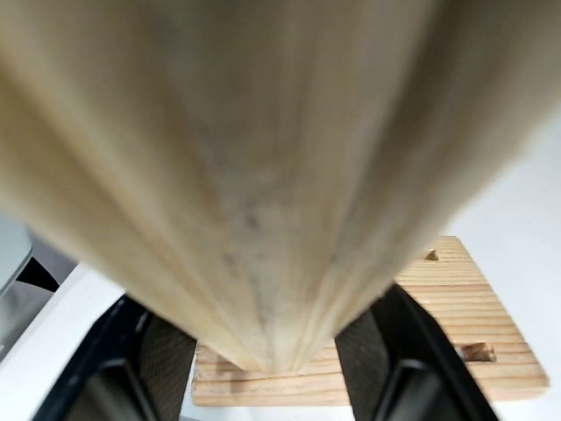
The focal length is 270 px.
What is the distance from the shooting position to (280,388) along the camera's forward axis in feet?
0.35

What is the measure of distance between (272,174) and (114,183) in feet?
0.10

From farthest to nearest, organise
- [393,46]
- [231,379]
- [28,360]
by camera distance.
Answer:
[28,360] → [231,379] → [393,46]

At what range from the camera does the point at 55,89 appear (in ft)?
0.15

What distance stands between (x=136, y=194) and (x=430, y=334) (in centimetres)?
7.0

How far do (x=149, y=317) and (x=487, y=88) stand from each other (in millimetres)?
81

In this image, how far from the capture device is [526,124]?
0.202 ft

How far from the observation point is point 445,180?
56 mm

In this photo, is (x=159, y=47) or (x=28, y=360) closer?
(x=159, y=47)

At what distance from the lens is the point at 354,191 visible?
0.05m

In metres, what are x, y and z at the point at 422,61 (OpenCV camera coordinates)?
(0.022, -0.025, 0.040)

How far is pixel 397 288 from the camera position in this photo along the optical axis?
0.07m

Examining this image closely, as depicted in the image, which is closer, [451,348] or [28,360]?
[451,348]

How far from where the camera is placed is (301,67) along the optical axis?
0.131 ft

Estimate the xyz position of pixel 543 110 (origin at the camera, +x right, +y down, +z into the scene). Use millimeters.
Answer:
(67, -29, 65)

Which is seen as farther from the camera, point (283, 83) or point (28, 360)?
point (28, 360)

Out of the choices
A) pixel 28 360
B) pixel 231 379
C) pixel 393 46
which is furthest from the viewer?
pixel 28 360

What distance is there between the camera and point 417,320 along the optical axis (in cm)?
6.2

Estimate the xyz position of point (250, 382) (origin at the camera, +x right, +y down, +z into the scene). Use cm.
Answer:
(-1.0, 6.4, 10.9)

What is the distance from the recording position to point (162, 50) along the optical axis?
0.132ft

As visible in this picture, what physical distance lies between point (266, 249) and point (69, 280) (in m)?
0.25

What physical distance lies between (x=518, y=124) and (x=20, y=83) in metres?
0.10

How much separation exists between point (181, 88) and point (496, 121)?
0.06m
